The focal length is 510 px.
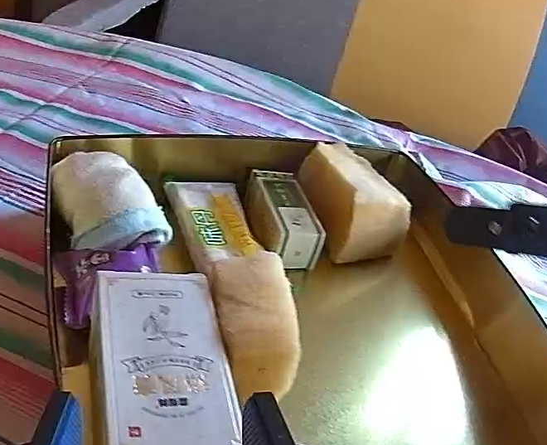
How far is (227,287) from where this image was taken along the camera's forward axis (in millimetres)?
228

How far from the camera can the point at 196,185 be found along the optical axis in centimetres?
33.6

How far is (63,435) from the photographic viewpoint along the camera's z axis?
91 millimetres

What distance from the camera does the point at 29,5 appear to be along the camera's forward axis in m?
1.239

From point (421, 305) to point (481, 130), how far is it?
787 millimetres

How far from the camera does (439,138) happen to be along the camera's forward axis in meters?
1.022

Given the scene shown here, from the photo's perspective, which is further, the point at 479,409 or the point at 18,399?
the point at 479,409

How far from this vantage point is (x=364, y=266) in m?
0.356

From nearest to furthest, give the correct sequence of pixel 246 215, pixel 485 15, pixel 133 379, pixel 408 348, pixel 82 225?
pixel 133 379 < pixel 82 225 < pixel 408 348 < pixel 246 215 < pixel 485 15

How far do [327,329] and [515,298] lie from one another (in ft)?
0.419

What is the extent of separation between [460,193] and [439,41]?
58.1cm

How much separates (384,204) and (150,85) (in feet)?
0.901

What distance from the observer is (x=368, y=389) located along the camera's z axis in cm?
27.5

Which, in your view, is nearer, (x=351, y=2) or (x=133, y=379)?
(x=133, y=379)

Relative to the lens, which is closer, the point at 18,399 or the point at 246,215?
the point at 18,399

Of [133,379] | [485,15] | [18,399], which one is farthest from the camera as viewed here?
[485,15]

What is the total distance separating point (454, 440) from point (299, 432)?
99 millimetres

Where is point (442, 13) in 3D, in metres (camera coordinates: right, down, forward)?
(0.354, -0.414, 0.924)

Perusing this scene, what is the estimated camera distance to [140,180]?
0.295 metres

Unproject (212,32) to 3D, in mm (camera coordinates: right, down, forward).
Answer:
(-111, -392, 997)

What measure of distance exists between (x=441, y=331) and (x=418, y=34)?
2.565 feet

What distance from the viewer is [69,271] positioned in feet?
0.808

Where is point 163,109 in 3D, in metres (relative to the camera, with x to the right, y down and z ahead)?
(-0.098, -0.104, 0.452)
